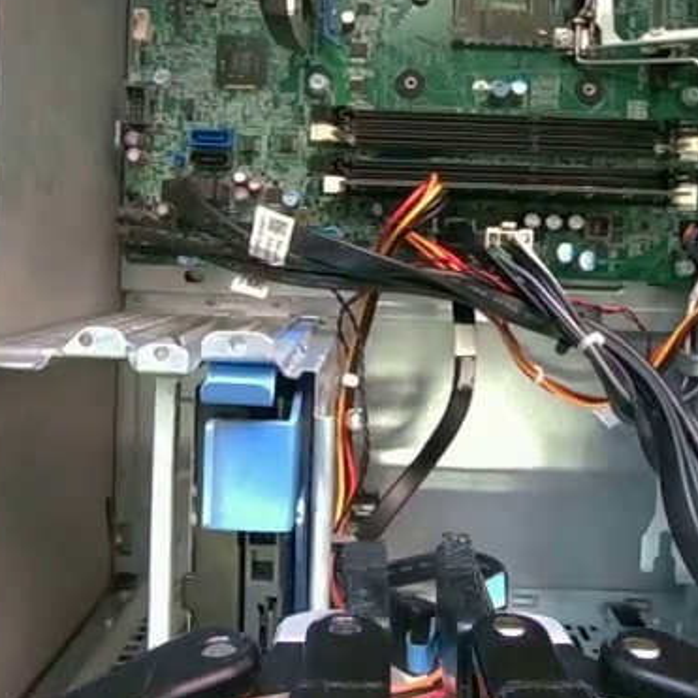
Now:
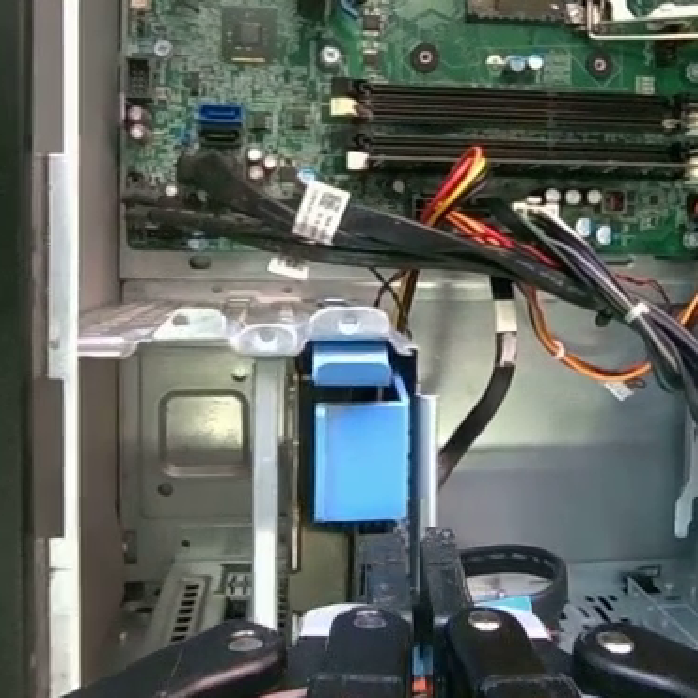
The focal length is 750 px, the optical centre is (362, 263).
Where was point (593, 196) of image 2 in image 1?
[575, 222]
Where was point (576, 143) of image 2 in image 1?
[561, 168]
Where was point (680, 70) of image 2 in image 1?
[675, 94]
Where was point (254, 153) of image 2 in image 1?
[240, 175]
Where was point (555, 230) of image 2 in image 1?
[522, 256]
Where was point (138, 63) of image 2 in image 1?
[136, 90]
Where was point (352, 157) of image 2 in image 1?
[329, 180]
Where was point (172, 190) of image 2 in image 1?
[163, 210]
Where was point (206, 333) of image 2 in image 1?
[108, 351]
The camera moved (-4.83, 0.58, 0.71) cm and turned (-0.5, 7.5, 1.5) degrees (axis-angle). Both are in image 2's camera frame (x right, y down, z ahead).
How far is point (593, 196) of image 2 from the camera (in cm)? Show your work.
Match in image 1: (575, 222)
Lens distortion: small
Without the rotation = (575, 222) rotated by (0.5, -7.5, -1.5) degrees = (471, 212)
Parallax in x = 471 - 593 = -122 px
Pixels from centre = 471 - 362 = 109 px
Depth = (focal length * move right - pixels from centre * move ahead) / parallax = (750 * (-4.83) - 109 * 0.71) / (-122) = (-3622.5 - 77.39) / (-122) = -3699.89 / (-122) = 30.3 cm
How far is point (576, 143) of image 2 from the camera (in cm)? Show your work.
Match in image 1: (561, 168)
Lens distortion: small
Without the rotation = (561, 168) rotated by (0.5, -7.5, -1.5) degrees = (457, 160)
Parallax in x = 457 - 576 = -119 px
Pixels from centre = 457 - 362 = 95 px
Depth = (focal length * move right - pixels from centre * move ahead) / parallax = (750 * (-4.83) - 95 * 0.71) / (-119) = (-3622.5 - 67.45) / (-119) = -3689.95 / (-119) = 31.0 cm
